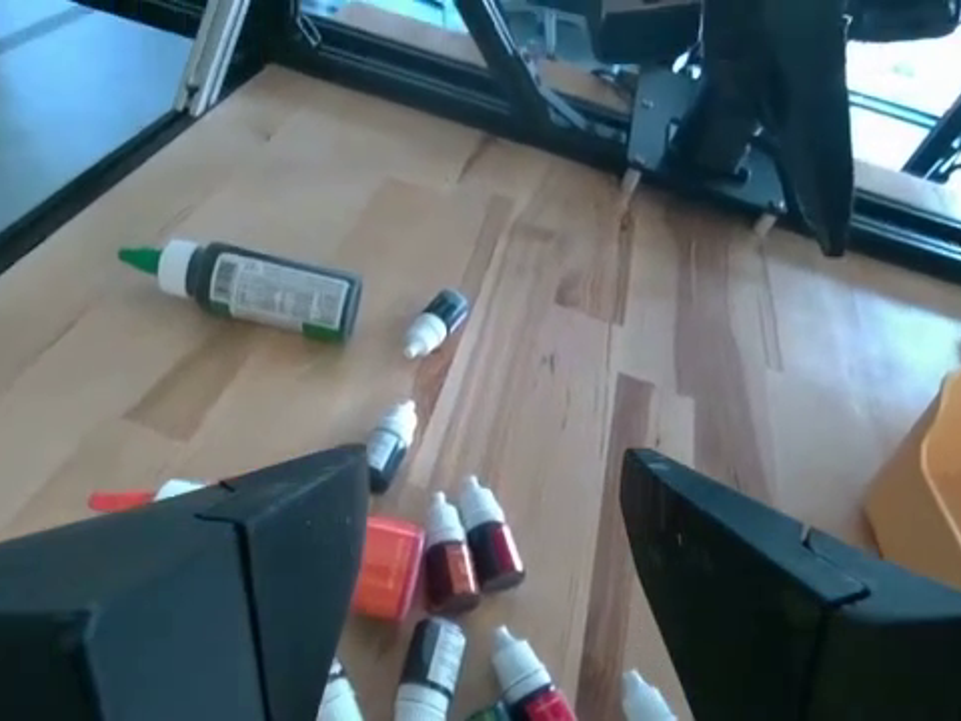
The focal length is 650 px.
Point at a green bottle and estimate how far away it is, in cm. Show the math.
Location: (255, 287)
Edge pixels: (118, 255), (358, 312)
Apparent size = √((358 − 118)² + (312 − 255)²) = 247 px
True size ≈ 12.2 cm
Depth = focal length × true size / apparent size = 650 × 12.2 / 247 = 32.1 cm
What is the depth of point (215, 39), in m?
0.45
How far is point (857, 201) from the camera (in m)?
0.53
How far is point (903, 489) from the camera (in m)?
0.29
